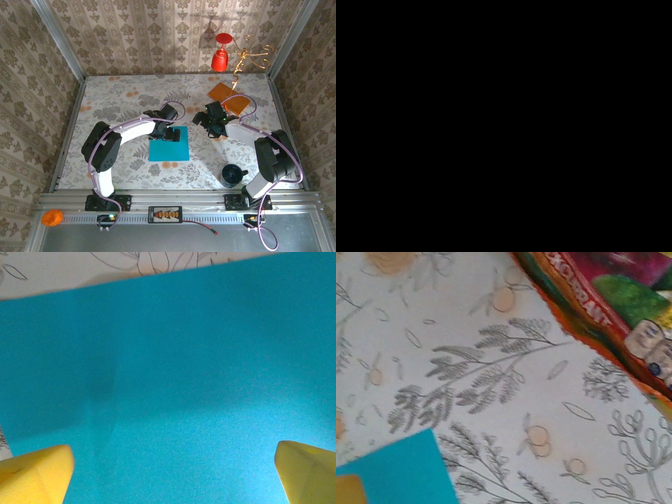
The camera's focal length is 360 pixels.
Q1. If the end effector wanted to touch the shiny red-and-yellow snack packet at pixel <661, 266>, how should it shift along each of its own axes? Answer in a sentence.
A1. Travel 1.4 inches to the right, 2.1 inches up and 1.1 inches forward.

